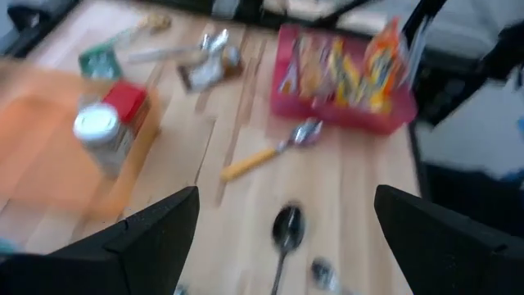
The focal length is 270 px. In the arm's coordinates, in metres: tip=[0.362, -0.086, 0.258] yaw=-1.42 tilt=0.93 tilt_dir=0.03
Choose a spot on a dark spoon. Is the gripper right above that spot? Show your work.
Dark spoon: at (290, 224)
Going straight down, the gripper lands at: (238, 280)
Error right in the image ≈ 0.064 m
Error up in the image ≈ 0.068 m
Image right, in the arm's axes = (cos(yaw), sin(yaw)) = (cos(-1.42), sin(-1.42)) = (0.150, -0.989)
Image up, in the arm's axes = (-sin(yaw), cos(yaw)) = (0.989, 0.150)
Move = error right * image right + error up * image up = 0.064 * (0.150, -0.989) + 0.068 * (0.989, 0.150) = (0.077, -0.053) m
Goal = tip + move = (0.362, -0.086) + (0.077, -0.053) = (0.439, -0.139) m
Distance to move = sqrt(0.077^2 + (-0.053)^2) = 0.093 m
Lined up (within 0.02 m)? 0.093 >= 0.02, so no
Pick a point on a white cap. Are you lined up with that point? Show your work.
White cap: at (97, 124)
Going straight down, the gripper lands at: (238, 280)
Error right in the image ≈ -0.178 m
Error up in the image ≈ 0.145 m
Image right, in the arm's axes = (cos(yaw), sin(yaw)) = (cos(-1.42), sin(-1.42)) = (0.150, -0.989)
Image up, in the arm's axes = (-sin(yaw), cos(yaw)) = (0.989, 0.150)
Move = error right * image right + error up * image up = -0.178 * (0.150, -0.989) + 0.145 * (0.989, 0.150) = (0.117, 0.198) m
Goal = tip + move = (0.362, -0.086) + (0.117, 0.198) = (0.479, 0.112) m
Distance to move = sqrt(0.117^2 + 0.198^2) = 0.230 m
Lined up (within 0.02 m)? 0.230 >= 0.02, so no
